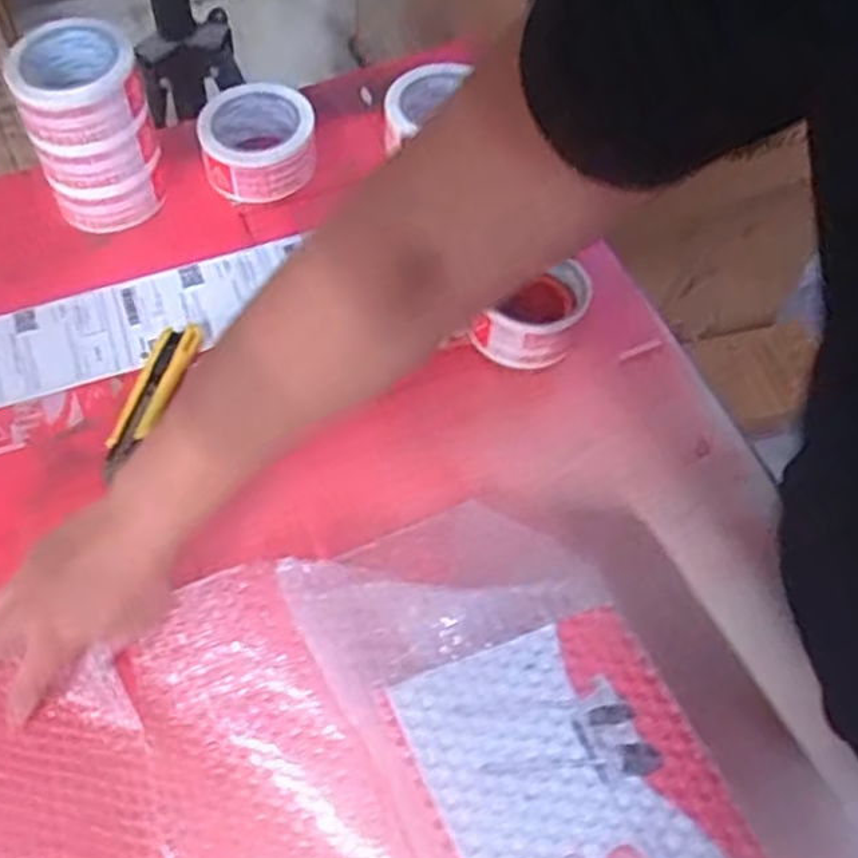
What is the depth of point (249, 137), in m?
0.81
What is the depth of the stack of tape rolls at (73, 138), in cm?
79.0
